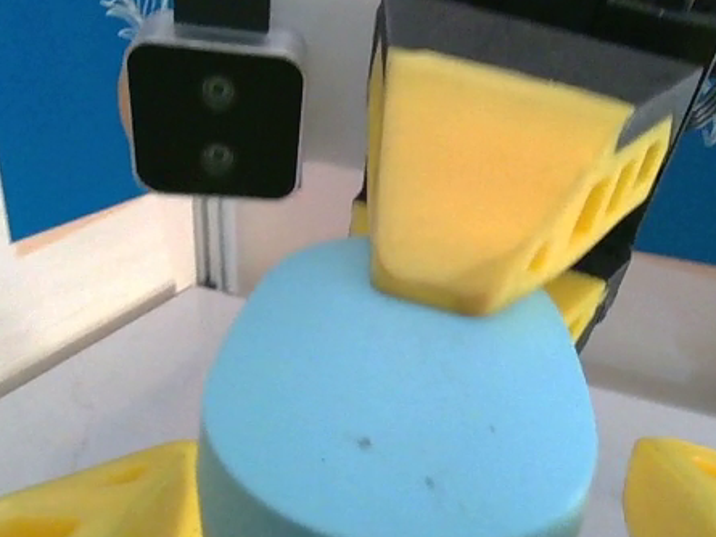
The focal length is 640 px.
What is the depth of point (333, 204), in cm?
77.7
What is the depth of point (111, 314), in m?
0.71
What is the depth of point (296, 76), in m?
0.15
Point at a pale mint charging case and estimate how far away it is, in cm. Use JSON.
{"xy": [396, 463], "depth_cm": 5.9}
